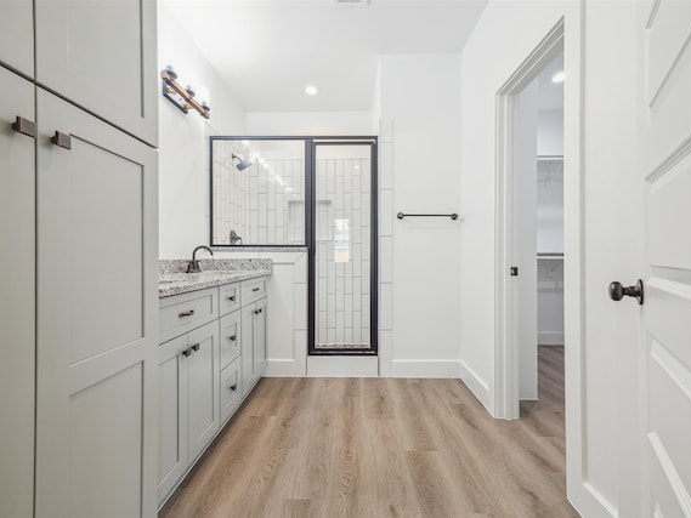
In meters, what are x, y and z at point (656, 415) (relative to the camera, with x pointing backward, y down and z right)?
(-0.67, 0.31, 0.62)

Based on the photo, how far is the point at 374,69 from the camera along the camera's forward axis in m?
3.04

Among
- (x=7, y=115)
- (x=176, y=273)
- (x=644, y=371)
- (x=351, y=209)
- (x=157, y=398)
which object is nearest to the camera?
(x=7, y=115)

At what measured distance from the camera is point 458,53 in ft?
8.94

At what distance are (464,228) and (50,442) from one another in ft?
8.38

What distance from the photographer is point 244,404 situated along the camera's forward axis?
223 cm

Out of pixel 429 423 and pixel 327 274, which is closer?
pixel 429 423

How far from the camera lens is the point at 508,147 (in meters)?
1.99

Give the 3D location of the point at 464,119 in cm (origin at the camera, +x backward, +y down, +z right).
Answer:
(-265, -111, 95)

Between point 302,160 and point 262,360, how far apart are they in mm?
1745

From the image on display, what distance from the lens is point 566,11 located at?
131 centimetres

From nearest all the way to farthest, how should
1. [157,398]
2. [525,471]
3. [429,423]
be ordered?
[157,398]
[525,471]
[429,423]

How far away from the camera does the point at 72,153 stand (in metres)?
0.71

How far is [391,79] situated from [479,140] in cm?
95

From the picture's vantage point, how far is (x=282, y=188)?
3.07m

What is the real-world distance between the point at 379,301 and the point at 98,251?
7.05 feet

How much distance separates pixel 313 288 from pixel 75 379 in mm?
2148

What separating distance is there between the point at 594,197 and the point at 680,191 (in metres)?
0.73

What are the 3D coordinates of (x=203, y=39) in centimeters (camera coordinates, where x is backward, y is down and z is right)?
(-259, -170, -110)

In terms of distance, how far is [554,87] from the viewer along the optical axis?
3194mm

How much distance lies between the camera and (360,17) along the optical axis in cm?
233

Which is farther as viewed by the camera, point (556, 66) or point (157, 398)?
point (556, 66)

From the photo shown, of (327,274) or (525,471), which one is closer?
(525,471)
